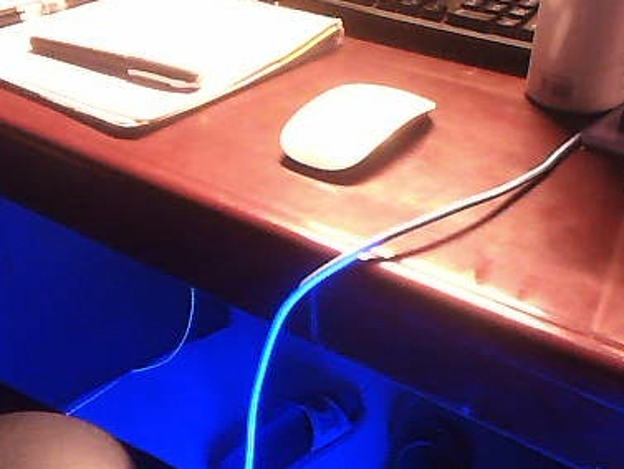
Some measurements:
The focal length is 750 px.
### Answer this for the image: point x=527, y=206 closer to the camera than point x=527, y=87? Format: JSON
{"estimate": true}

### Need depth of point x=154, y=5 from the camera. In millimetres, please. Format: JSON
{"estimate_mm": 631}

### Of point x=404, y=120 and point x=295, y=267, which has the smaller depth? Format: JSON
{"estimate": "point x=295, y=267"}

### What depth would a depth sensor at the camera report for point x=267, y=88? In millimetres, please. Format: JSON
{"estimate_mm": 513}

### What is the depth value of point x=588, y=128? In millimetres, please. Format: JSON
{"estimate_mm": 462}

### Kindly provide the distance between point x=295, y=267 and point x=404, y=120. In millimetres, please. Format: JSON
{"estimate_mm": 133}

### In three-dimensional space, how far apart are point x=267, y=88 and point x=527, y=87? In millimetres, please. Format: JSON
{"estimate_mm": 174}

